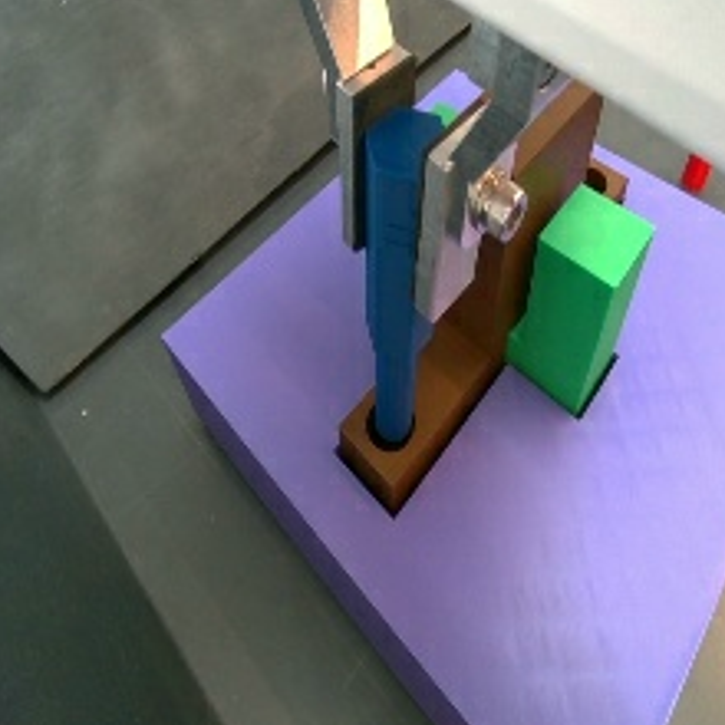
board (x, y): (542, 538)
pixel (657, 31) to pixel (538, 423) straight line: 6 inches
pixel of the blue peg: (397, 278)
